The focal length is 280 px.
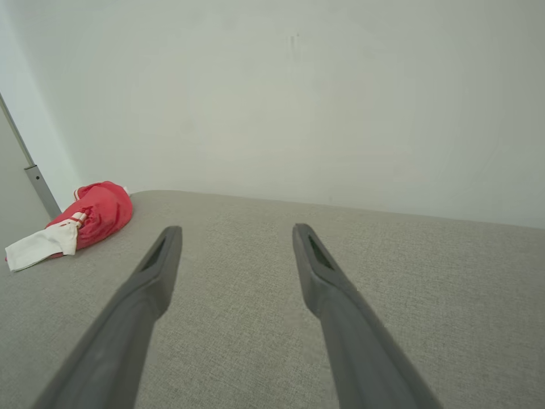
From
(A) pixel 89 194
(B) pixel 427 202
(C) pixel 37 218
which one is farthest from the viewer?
(C) pixel 37 218

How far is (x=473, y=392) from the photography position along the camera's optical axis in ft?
0.55

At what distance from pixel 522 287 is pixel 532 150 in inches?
12.22

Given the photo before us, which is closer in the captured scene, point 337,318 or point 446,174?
point 337,318

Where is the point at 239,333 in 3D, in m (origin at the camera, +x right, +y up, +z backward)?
(-0.028, -0.108, -0.223)

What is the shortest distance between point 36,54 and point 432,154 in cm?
119.7

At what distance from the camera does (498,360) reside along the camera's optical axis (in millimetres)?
182

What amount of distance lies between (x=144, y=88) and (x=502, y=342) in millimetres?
833

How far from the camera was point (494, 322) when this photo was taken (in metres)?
0.21

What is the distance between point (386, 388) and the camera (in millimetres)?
57

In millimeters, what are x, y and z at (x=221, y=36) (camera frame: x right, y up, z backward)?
(-106, 344, -581)

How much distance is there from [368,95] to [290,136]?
6.49 inches

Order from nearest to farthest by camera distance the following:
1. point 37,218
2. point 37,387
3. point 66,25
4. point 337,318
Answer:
point 337,318 → point 37,387 → point 66,25 → point 37,218

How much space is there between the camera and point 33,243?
1.241ft

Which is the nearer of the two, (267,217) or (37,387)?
(37,387)

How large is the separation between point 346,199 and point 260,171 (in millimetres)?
205

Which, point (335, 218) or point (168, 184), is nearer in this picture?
point (335, 218)

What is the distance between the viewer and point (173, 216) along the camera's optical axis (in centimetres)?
44.3

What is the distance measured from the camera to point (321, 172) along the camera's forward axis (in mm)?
601

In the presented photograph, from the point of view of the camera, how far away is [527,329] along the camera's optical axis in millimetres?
200

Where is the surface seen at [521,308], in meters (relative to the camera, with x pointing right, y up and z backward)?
(0.193, -0.081, -0.217)

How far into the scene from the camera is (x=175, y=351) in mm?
214
